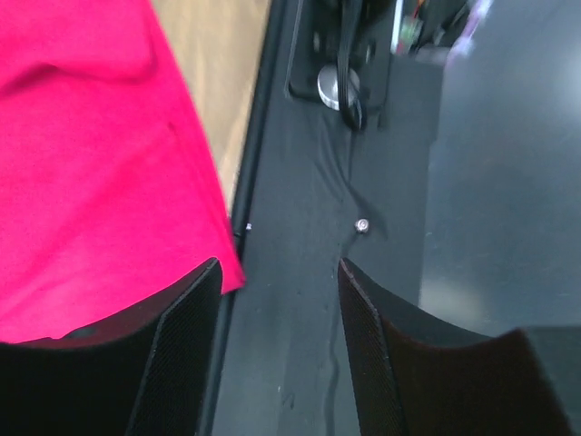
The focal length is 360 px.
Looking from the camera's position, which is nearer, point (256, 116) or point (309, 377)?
point (309, 377)

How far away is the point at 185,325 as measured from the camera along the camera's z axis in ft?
0.326

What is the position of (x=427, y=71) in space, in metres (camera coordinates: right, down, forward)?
(0.101, -0.113, 0.265)

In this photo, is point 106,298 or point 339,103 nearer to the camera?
point 106,298

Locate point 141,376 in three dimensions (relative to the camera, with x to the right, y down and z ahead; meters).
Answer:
(-0.031, 0.031, 0.072)

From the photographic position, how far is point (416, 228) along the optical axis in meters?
0.244

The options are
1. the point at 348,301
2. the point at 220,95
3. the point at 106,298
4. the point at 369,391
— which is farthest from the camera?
the point at 220,95

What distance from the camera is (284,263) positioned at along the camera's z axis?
0.227 meters

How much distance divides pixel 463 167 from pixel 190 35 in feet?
0.704

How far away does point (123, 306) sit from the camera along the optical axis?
0.675 ft

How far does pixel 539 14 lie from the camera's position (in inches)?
11.48

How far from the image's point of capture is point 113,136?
220 mm

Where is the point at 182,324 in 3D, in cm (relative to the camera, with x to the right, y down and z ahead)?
(-3.0, 2.8, 9.7)

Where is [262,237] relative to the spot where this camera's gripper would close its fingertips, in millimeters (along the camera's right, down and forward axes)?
(-13, -9, 79)

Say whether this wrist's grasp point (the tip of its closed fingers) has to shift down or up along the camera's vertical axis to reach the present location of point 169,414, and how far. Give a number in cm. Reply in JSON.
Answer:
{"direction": "down", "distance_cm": 2.9}

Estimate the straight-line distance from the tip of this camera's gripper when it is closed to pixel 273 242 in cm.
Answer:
7.9

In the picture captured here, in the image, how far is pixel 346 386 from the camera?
0.726 ft

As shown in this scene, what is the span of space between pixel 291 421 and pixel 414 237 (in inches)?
5.57

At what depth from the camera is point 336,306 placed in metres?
0.228

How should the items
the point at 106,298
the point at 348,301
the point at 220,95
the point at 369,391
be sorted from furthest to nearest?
1. the point at 220,95
2. the point at 106,298
3. the point at 348,301
4. the point at 369,391

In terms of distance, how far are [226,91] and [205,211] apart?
0.276ft

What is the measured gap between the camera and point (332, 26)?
25.3 centimetres

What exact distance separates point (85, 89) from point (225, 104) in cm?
8.7

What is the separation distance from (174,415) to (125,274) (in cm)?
13.6

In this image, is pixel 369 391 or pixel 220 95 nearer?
pixel 369 391

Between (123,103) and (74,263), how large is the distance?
0.104 meters

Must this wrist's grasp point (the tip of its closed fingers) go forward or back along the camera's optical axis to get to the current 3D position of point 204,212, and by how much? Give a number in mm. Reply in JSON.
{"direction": "forward", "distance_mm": 71}
